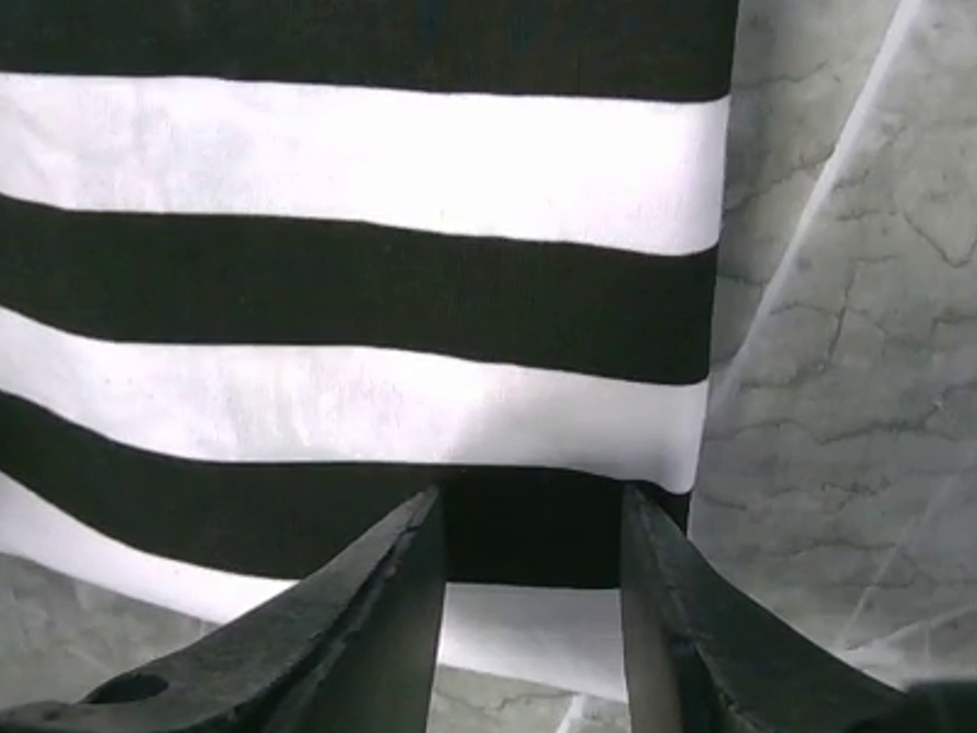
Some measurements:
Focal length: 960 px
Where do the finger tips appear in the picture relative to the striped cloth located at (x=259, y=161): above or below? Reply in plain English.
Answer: In the picture, the finger tips are below the striped cloth located at (x=259, y=161).
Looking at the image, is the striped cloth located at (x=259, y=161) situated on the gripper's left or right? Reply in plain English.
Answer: In this image, the striped cloth sits on the gripper's left.
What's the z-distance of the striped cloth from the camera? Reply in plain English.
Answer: From the look of it, the striped cloth is 13.9 centimeters from the camera.
